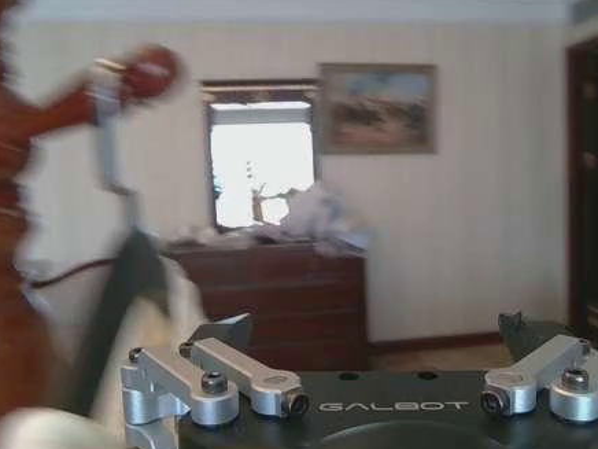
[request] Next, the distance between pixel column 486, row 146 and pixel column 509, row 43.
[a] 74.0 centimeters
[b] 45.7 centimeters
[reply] a
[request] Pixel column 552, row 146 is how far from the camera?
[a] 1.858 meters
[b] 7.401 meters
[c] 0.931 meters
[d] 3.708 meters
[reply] d
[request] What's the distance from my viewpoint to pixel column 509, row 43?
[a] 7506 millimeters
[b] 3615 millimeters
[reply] b
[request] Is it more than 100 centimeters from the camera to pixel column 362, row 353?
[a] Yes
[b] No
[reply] a
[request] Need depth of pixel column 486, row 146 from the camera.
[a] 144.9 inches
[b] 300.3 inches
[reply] a
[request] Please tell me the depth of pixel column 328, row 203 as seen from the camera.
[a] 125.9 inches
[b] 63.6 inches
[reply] a
